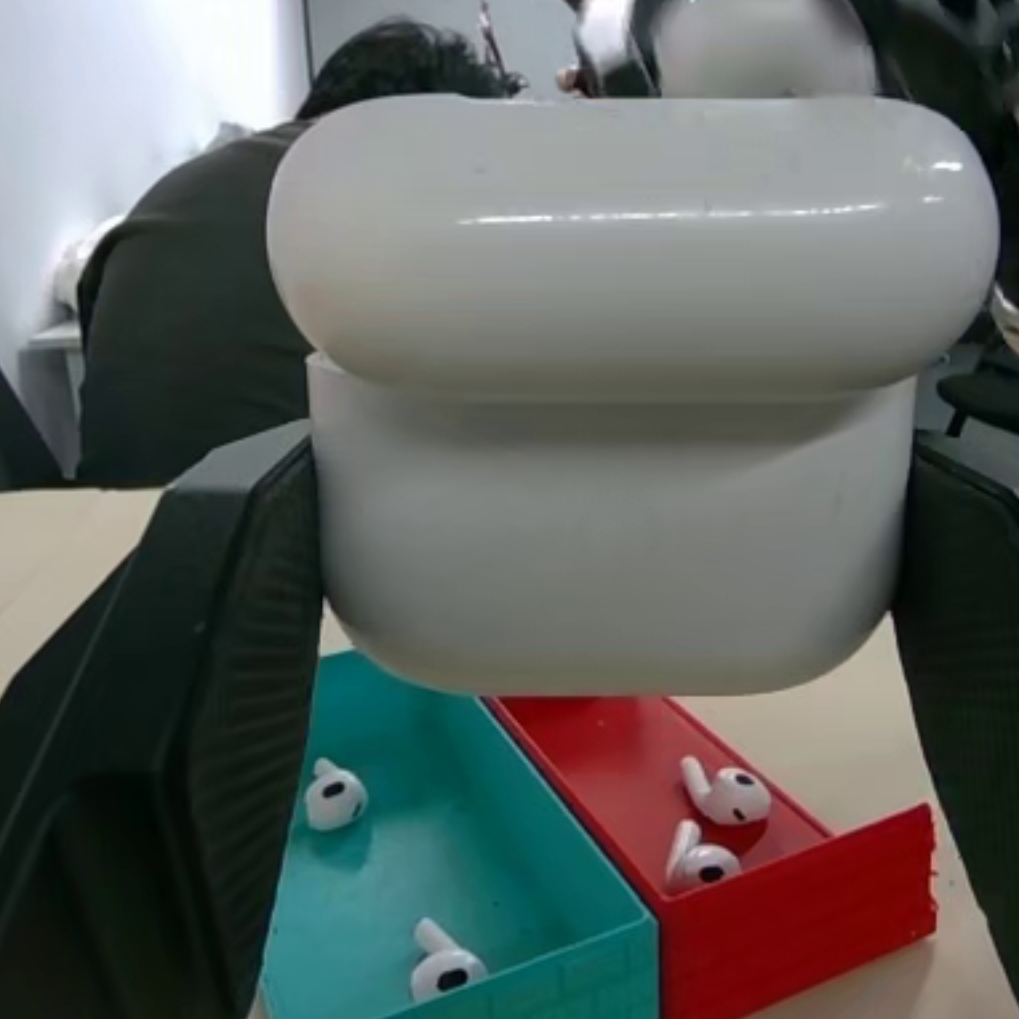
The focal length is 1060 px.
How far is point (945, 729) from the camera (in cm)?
8.4
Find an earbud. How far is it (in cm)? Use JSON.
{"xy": [737, 801], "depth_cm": 31.3}
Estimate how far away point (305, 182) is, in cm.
8.1
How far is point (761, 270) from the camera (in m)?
0.076
